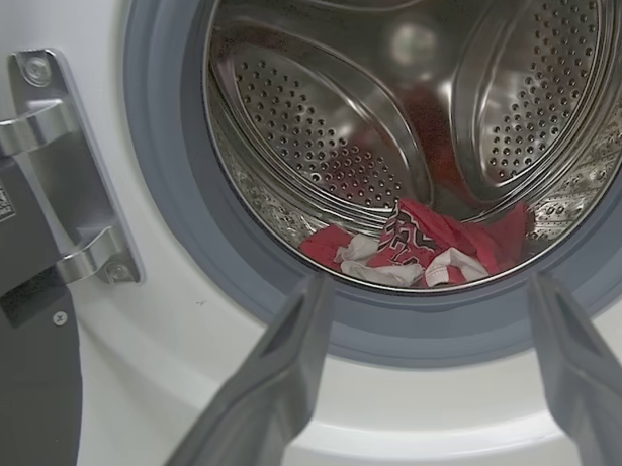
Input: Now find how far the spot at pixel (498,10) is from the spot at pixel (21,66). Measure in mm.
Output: 520
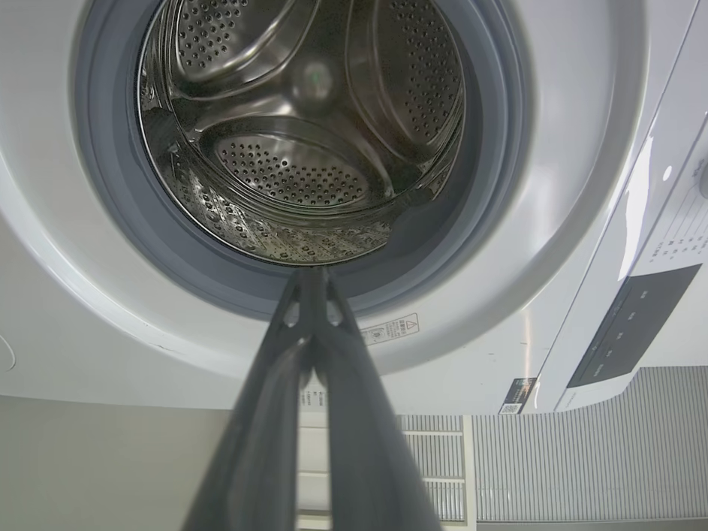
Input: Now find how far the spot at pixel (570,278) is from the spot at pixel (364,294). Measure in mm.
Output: 184
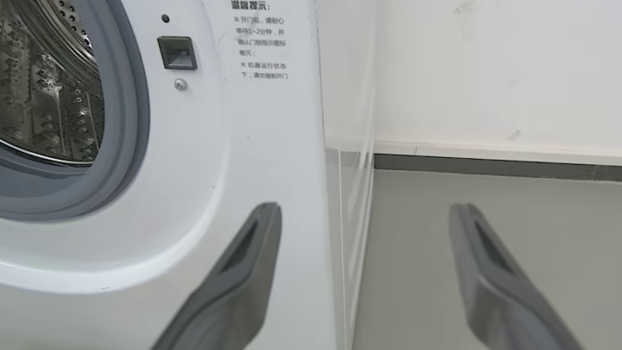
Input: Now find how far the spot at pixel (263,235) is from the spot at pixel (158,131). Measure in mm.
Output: 276
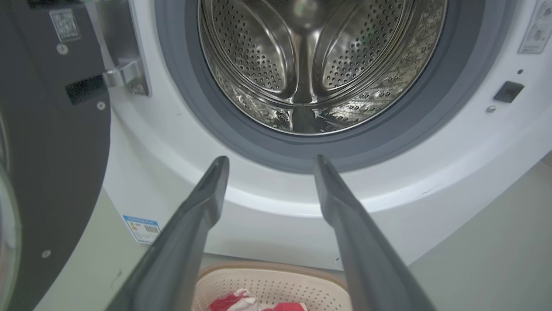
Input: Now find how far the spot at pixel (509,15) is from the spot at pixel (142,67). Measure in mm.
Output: 367
